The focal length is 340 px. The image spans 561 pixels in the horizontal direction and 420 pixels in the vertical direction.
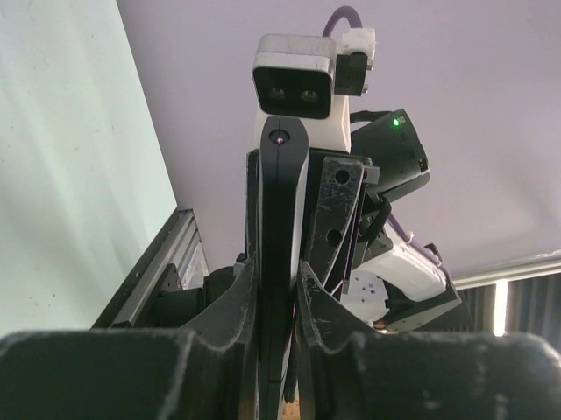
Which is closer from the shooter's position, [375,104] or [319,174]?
[319,174]

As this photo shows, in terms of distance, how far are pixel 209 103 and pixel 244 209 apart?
0.234 metres

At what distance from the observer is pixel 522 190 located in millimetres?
764

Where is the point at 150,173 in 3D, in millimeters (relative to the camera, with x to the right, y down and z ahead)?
(-219, -64, 560)

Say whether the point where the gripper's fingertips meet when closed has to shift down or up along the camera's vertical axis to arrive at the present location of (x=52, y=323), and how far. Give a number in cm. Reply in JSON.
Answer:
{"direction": "down", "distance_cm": 7.6}

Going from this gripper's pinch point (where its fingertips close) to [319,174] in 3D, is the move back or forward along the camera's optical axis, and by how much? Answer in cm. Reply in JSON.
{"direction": "forward", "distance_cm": 4.0}

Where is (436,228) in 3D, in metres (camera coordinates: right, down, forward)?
(0.357, 0.037, 0.795)

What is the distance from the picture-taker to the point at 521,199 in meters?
0.773

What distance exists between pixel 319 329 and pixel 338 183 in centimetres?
12.0

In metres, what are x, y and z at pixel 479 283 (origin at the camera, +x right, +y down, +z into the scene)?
(0.498, 0.178, 0.861)

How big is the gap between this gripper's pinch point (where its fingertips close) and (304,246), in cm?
4.1

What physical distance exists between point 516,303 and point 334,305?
1788 millimetres

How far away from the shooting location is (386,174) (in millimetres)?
261

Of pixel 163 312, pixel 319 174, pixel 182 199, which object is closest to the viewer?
pixel 319 174

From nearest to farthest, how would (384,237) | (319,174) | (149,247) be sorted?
1. (319,174)
2. (384,237)
3. (149,247)

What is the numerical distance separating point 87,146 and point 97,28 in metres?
0.193

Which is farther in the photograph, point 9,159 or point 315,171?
point 9,159

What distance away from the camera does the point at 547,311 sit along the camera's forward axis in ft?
5.045

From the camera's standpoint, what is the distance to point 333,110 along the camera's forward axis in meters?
0.194

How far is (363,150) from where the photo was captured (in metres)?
0.258

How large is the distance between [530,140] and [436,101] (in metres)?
0.234

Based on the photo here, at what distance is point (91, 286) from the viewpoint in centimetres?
35.0

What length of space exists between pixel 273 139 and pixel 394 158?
18.2 centimetres

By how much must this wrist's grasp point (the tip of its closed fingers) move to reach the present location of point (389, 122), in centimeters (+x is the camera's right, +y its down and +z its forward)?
(8.2, -8.6, 11.0)

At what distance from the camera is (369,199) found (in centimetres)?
29.3

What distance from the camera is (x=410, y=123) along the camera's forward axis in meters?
0.254

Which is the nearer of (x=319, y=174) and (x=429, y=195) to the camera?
(x=319, y=174)
